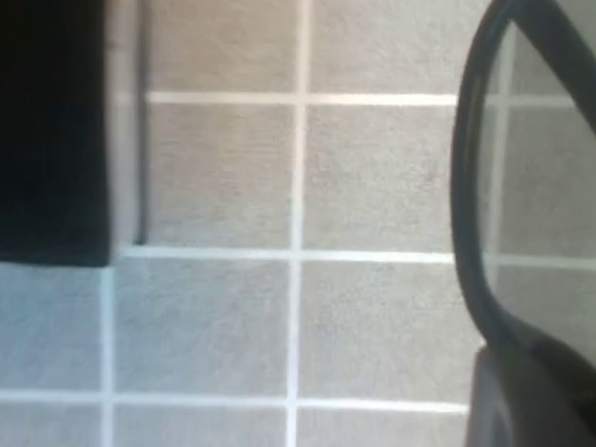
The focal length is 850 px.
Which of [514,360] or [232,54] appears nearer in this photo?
[514,360]

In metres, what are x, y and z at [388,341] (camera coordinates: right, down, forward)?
(0.023, 0.030, 0.219)

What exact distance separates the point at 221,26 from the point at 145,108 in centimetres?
2.7

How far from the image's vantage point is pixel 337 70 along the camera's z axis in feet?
0.691

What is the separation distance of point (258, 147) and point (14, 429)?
0.098 m

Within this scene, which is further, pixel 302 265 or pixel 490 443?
pixel 302 265

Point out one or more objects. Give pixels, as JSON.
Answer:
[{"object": "glasses", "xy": [569, 140]}]

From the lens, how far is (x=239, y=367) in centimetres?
21.9

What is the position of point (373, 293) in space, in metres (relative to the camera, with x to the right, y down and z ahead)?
(0.019, 0.018, 0.217)

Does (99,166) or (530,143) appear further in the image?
(530,143)

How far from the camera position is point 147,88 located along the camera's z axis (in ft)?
0.689

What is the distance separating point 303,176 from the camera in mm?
213

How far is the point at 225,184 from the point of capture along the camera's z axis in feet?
0.699

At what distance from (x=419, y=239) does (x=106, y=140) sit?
0.273 feet

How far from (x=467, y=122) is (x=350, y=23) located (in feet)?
0.123

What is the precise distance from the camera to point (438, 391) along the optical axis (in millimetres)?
220

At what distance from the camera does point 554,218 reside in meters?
0.216

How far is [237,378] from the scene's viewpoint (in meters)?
0.219
